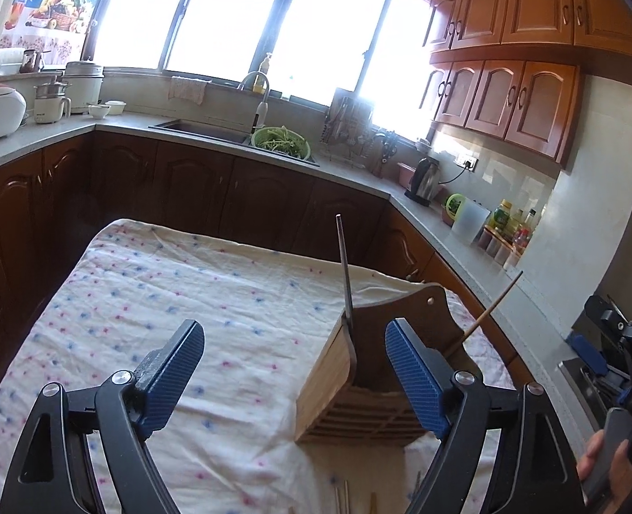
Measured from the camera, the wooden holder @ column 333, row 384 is 201 millimetres away.
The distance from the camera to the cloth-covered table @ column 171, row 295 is 349 millimetres.
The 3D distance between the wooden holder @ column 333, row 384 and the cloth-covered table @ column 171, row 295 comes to 265 millimetres.
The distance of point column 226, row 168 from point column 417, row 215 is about 805 millimetres.
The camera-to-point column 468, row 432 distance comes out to 51 millimetres.
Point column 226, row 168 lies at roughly 1073 millimetres from the camera.
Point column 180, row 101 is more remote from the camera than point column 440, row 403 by 1245 millimetres.
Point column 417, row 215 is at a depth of 1051 millimetres.
